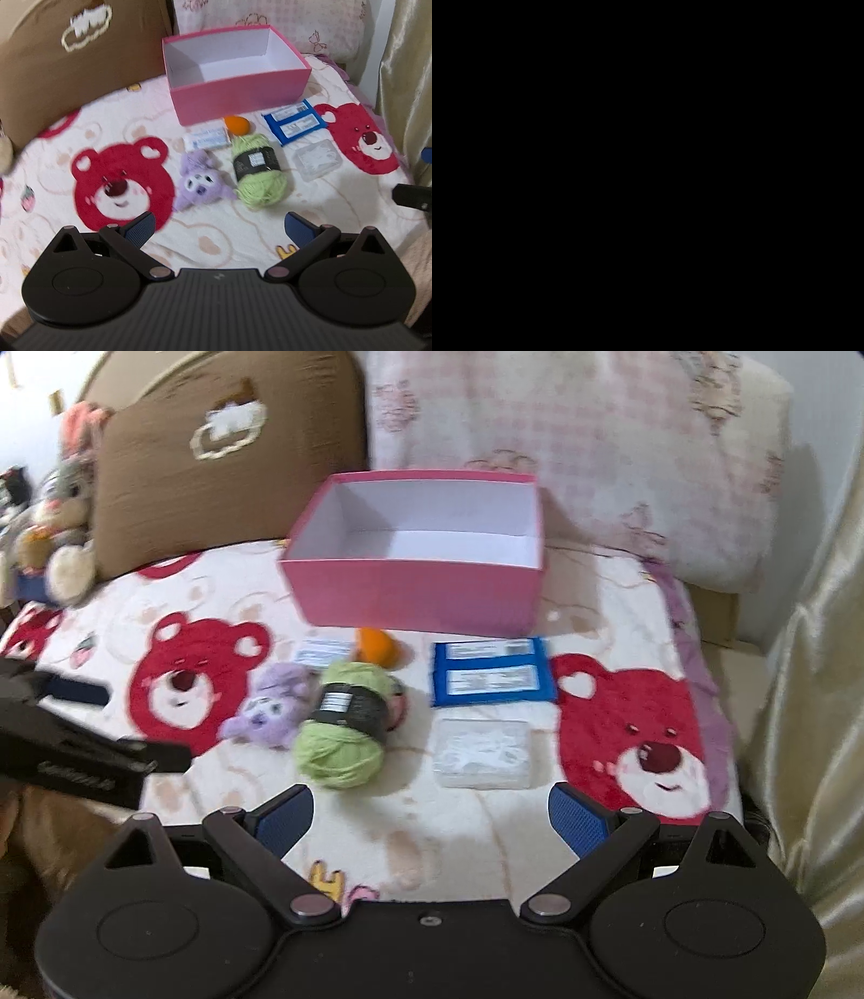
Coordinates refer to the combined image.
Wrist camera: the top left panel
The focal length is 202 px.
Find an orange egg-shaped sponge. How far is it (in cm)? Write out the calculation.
Position in the image: (238, 124)
Edges: (226, 127), (250, 124)
Size in pixels = sqrt((250 - 226)^2 + (127 - 124)^2) = 24 px
Physical size ≈ 4.8 cm
Depth = focal length * physical size / size in pixels = 202 * 4.8 / 24 = 40.4 cm
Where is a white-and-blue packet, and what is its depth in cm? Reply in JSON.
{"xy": [206, 139], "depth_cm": 38.0}
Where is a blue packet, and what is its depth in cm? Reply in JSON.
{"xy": [294, 124], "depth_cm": 39.2}
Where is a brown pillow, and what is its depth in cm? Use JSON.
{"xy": [75, 59], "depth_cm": 34.6}
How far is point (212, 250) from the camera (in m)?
0.303
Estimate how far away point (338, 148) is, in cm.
37.3
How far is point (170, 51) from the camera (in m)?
0.428
